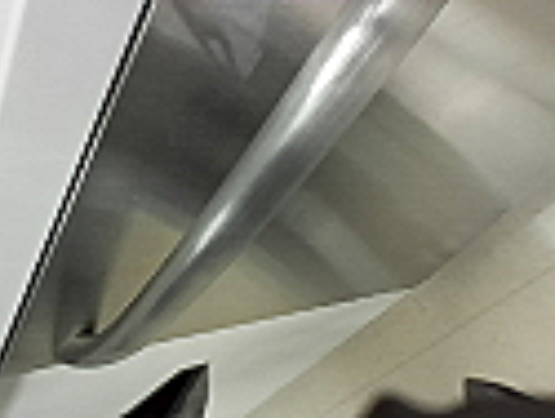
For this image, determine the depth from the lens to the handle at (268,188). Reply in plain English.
That's 16.1 cm.
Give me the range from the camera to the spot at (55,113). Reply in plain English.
16.1 cm, roughly.
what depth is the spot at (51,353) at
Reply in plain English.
30.3 cm.
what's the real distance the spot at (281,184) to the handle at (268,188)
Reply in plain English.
Close to 0.6 cm.
